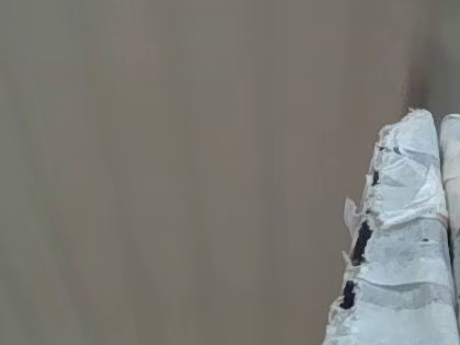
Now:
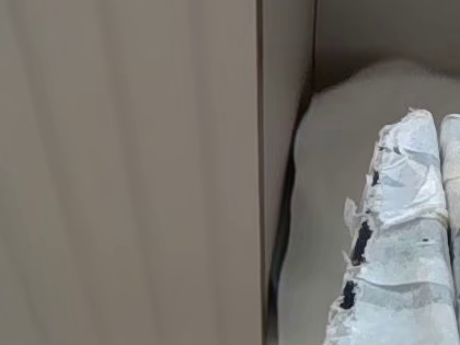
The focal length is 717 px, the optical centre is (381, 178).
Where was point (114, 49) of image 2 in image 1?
out of view
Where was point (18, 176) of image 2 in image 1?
out of view
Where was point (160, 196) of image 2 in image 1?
out of view
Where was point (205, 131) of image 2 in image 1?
out of view
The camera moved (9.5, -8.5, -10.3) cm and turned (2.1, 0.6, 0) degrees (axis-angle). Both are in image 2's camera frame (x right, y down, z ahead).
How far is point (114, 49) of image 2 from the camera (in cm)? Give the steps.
In image 1: out of view, so can't triangulate
Estimated depth ~ 36.2 cm
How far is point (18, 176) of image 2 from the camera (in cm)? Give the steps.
In image 1: out of view, so can't triangulate
Estimated depth ~ 42.3 cm
